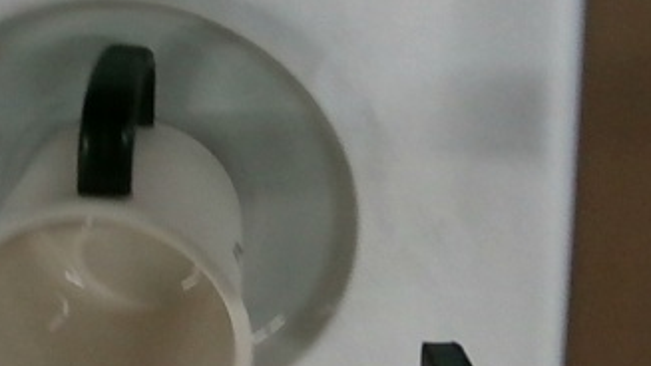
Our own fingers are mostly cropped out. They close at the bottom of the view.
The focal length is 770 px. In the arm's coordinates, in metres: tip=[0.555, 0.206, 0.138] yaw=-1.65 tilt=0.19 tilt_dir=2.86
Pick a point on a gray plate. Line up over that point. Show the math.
Gray plate: pixel (291, 176)
Going straight down, the gripper lands at: (225, 136)
Offset right in the image: about 0.024 m
Offset up in the image: about -0.016 m
Image right, in the arm's axes = (cos(yaw), sin(yaw)) = (cos(-1.65), sin(-1.65)) = (-0.079, -0.997)
Image up, in the arm's axes = (-sin(yaw), cos(yaw)) = (0.997, -0.079)
Move = offset right * image right + offset up * image up = 0.024 * (-0.079, -0.997) + (-0.016) * (0.997, -0.079) = (-0.018, -0.023) m
New position = tip + move = (0.555, 0.206) + (-0.018, -0.023) = (0.537, 0.183) m
Distance to move = sqrt((-0.018)^2 + (-0.023)^2) = 0.029 m
Lined up before moving (within 0.02 m)? 0.029 >= 0.02, so no
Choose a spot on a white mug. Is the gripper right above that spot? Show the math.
White mug: pixel (112, 325)
Going straight down, the gripper lands at: (225, 136)
Offset right in the image: about -0.046 m
Offset up in the image: about -0.076 m
Image right, in the arm's axes = (cos(yaw), sin(yaw)) = (cos(-1.65), sin(-1.65)) = (-0.079, -0.997)
Image up, in the arm's axes = (-sin(yaw), cos(yaw)) = (0.997, -0.079)
Move = offset right * image right + offset up * image up = -0.046 * (-0.079, -0.997) + (-0.076) * (0.997, -0.079) = (-0.072, 0.052) m
New position = tip + move = (0.555, 0.206) + (-0.072, 0.052) = (0.483, 0.258) m
Distance to move = sqrt((-0.072)^2 + 0.052^2) = 0.089 m
Lined up (within 0.02 m)? 0.089 >= 0.02, so no
